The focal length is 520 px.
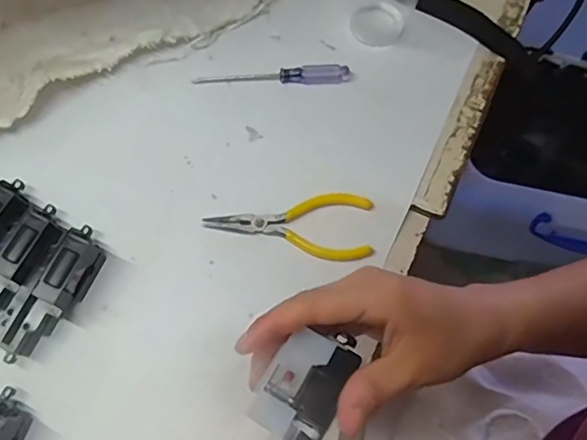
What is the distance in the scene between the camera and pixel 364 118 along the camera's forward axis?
0.427 meters

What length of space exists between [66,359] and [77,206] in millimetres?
119

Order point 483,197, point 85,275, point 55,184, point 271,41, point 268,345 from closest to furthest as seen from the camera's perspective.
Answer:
point 268,345 → point 85,275 → point 55,184 → point 271,41 → point 483,197

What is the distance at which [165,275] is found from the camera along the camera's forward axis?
0.388 m

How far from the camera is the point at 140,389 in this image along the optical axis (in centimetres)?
35.8

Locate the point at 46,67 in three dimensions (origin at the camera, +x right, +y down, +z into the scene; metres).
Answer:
(-0.209, -0.130, 0.425)

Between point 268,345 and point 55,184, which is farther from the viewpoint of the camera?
point 55,184

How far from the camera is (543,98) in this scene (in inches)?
47.64

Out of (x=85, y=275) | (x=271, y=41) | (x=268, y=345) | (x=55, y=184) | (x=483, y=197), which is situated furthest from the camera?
(x=483, y=197)

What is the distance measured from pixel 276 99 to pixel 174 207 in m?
0.122

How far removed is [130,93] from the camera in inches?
16.81

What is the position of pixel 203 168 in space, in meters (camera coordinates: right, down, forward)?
(-0.073, -0.042, 0.416)

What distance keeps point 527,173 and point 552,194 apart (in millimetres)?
449

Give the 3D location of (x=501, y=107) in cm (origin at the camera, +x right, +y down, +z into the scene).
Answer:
(45.6, -24.8, 119.6)

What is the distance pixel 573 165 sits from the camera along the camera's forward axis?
3.772 ft

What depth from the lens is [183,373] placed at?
0.365m

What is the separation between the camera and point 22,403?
0.350m

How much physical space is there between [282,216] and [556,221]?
550 millimetres

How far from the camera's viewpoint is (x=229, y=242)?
396 mm

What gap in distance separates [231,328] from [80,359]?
0.366ft

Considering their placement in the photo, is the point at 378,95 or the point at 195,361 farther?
the point at 378,95

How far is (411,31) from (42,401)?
415 millimetres

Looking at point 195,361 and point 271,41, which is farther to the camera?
point 271,41
